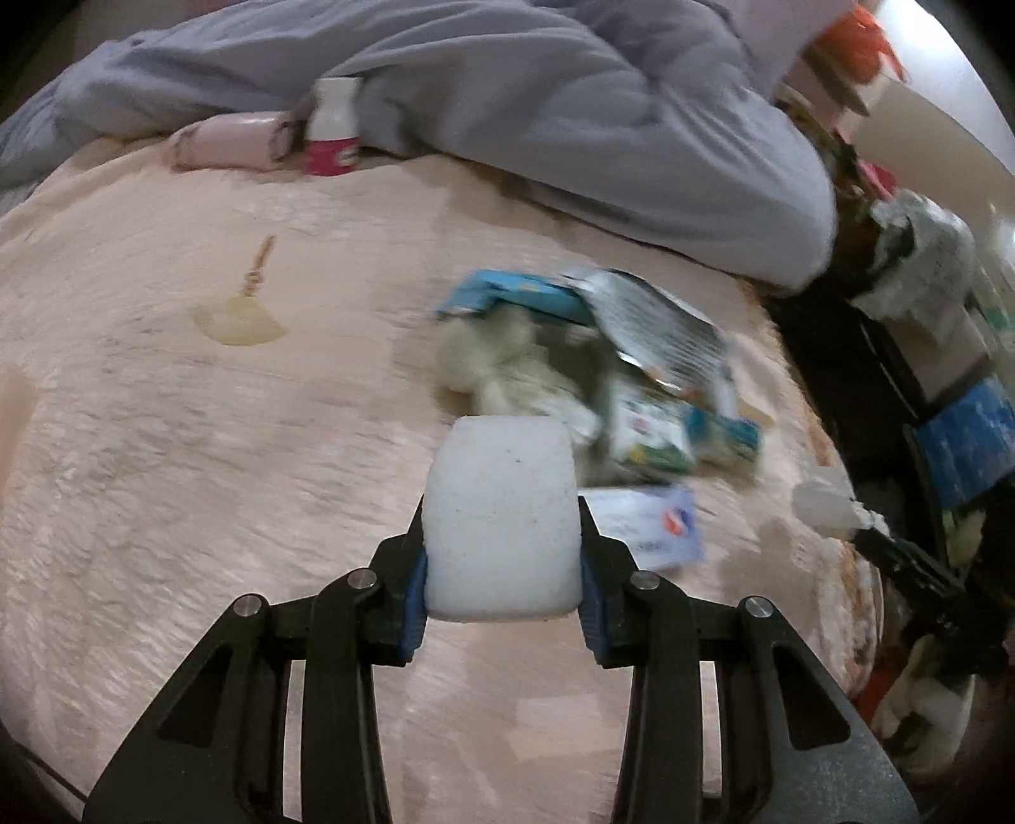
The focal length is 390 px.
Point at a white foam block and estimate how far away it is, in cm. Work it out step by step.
Location: (502, 517)
Edge pixels: (422, 521), (578, 514)
Apparent size = sqrt((578 - 422)**2 + (521 - 514)**2) = 156 px
Physical size ~ 3.9 cm
Depth = focal length * physical size / apparent size = 390 * 3.9 / 156 = 9.8 cm
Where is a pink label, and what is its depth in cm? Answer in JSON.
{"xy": [332, 158], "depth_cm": 27.7}
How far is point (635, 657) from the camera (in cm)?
6.2
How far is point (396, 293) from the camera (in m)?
0.249
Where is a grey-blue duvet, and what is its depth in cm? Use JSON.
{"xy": [540, 108], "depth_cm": 25.1}
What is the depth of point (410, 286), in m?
0.255
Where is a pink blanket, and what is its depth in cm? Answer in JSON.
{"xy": [191, 457], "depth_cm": 15.2}
